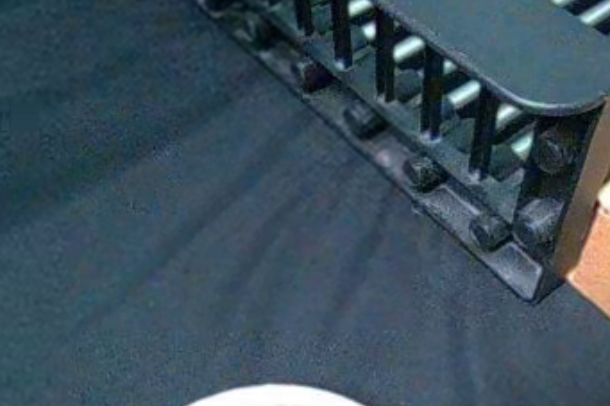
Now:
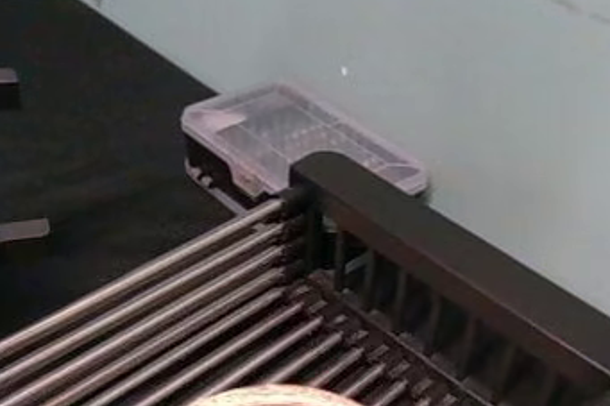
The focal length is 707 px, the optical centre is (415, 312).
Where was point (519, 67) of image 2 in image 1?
out of view
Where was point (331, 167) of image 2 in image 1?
out of view
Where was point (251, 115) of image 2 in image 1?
out of view
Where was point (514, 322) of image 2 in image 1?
out of view
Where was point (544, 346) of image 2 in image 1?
out of view
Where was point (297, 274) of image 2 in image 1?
out of view
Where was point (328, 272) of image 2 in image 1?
out of view
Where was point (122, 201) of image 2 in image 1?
out of view
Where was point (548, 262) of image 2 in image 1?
out of view
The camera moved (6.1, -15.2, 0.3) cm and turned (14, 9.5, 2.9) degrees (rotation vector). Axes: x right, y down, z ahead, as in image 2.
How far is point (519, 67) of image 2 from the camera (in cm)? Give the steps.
Same point in image 1: out of view, so can't triangulate
Depth by eye ~ 37.4 cm
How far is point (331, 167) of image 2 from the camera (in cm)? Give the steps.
Same point in image 1: out of view, so can't triangulate
Depth by eye ~ 37.2 cm
